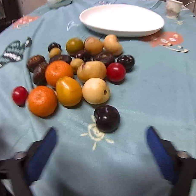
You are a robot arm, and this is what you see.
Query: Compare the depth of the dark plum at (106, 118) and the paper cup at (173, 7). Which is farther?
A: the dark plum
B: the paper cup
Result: B
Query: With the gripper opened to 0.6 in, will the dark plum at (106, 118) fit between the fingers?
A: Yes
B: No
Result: B
